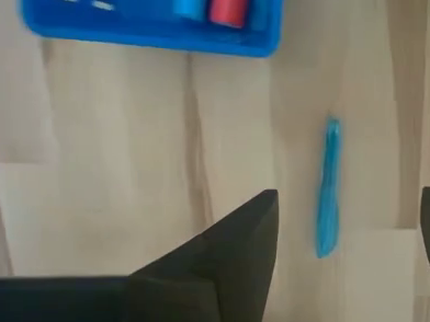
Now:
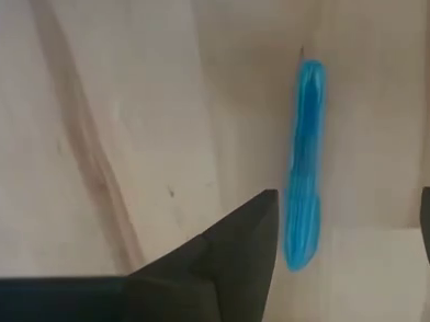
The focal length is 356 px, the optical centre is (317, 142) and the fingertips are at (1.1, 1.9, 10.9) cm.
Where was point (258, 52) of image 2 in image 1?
[304, 113]
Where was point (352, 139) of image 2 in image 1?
[358, 164]
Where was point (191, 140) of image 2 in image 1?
[260, 164]
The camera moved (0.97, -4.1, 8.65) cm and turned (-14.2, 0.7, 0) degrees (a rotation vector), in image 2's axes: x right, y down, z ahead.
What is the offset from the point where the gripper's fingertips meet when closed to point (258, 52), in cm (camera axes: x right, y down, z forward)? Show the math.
Match in image 1: (304, 113)
Lens distortion: small
Corrected for the turn = (304, 113) rotated by (14.2, -0.7, 0) degrees = (299, 20)
Parallax in x = 299 − 258 = 41 px
Pixels from centre = 299 − 317 = -18 px
Depth = (focal length × move right − pixels from centre × move ahead) ÷ parallax = (356 × 0.97 − (-18) × 8.65) ÷ 41 = (345.32 − (-155.7)) ÷ 41 = 501.02 ÷ 41 = 12.2 cm
Right of the camera = (x − centre x) × depth ÷ focal length = (258 − 317) × 12.2 ÷ 356 = -2.0 cm
Down from the camera = (y − centre y) × depth ÷ focal length = (52 − 142) × 12.2 ÷ 356 = -3.1 cm
Offset = (right, down, depth) − fingertips = (-2.0, -3.1, 12.2) − (1.1, 1.9, 10.9) = (-3.1, -5.0, 1.3) cm
Between the fingers? no
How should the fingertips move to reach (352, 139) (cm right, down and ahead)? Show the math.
Match in image 1: (358, 164)
Lens distortion: small
Corrected for the turn = (358, 164) rotated by (14.2, -0.7, 0) degrees = (354, 75)
Parallax in y = 75 − 139 = -64 px
Pixels from centre = 75 − 142 = -67 px
Depth = (focal length × move down − pixels from centre × move ahead) ÷ parallax = (356 × (-4.1) − (-67) × 8.65) ÷ (-64) = (-1459.6 − (-579.55)) ÷ (-64) = -880.05 ÷ (-64) = 13.8 cm
Right of the camera = (x − centre x) × depth ÷ focal length = (352 − 317) × 13.8 ÷ 356 = 1.4 cm
Down from the camera = (y − centre y) × depth ÷ focal length = (139 − 142) × 13.8 ÷ 356 = -0.1 cm
Offset = (right, down, depth) − fingertips = (1.4, -0.1, 13.8) − (1.1, 1.9, 10.9) = (0.3, -2.0, 2.9) cm
Between the fingers? no
